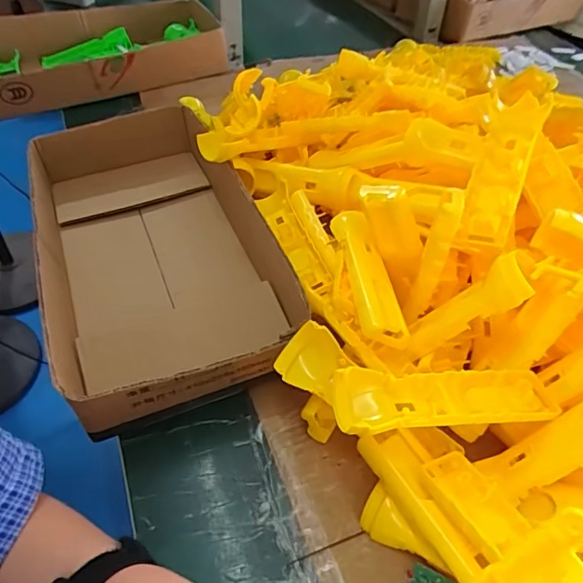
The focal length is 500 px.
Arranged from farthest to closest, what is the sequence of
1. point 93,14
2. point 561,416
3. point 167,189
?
point 93,14
point 167,189
point 561,416

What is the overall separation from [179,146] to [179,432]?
0.438 metres

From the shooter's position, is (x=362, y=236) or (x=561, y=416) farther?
(x=362, y=236)

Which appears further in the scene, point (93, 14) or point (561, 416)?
point (93, 14)

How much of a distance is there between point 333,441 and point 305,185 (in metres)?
0.294

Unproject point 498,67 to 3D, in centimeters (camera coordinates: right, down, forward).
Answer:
(41.1, -44.6, 100.7)

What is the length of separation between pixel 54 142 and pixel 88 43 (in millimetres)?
359

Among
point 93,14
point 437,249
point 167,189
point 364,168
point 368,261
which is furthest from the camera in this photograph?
point 93,14

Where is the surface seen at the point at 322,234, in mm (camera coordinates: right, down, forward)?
(32, -60, 534)

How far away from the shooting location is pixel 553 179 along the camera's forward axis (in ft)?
1.502

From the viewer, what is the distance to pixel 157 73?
33.56 inches

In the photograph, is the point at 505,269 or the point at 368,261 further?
the point at 368,261

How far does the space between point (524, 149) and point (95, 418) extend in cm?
42.4

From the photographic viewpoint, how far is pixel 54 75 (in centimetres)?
77.6

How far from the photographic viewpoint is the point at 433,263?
16.93 inches

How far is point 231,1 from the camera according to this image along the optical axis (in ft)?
2.893

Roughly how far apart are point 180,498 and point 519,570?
301 mm

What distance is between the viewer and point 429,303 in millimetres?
455

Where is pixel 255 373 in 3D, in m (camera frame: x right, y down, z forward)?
(-0.032, 0.072, 0.444)

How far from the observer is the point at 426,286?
44.6cm

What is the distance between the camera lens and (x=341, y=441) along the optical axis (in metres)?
0.438

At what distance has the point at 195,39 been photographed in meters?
0.853

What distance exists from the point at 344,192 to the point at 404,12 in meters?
0.911
